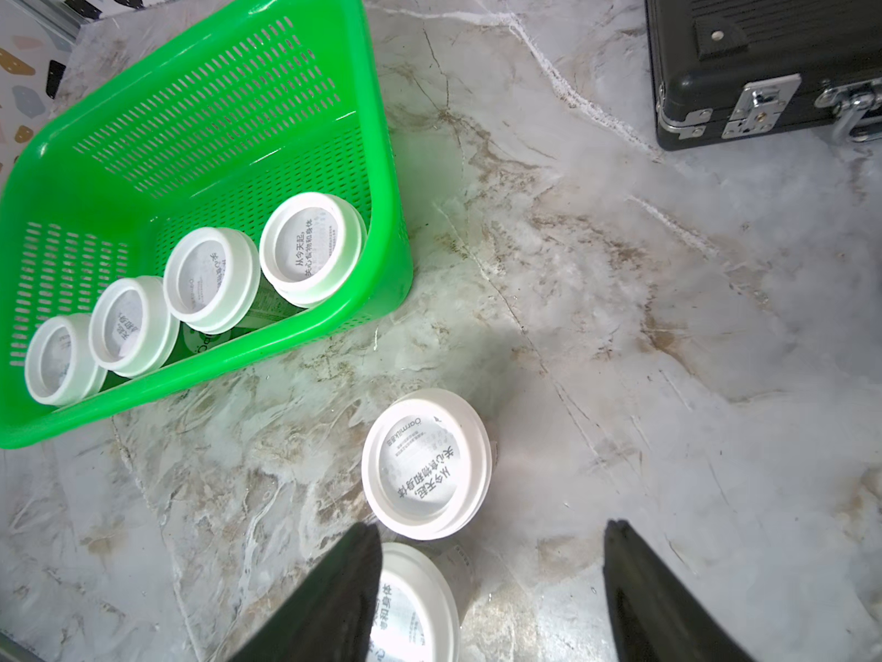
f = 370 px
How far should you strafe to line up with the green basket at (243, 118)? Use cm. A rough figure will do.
23 centimeters left
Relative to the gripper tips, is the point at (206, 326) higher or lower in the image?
higher
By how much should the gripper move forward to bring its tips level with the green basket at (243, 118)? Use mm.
324 millimeters
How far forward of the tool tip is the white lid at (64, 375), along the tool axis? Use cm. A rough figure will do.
18 centimeters
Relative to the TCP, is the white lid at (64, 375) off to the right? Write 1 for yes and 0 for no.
0
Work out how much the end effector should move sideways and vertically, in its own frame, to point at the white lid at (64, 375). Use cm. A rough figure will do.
35 centimeters left, 8 centimeters down
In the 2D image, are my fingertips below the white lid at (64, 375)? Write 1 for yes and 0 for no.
1
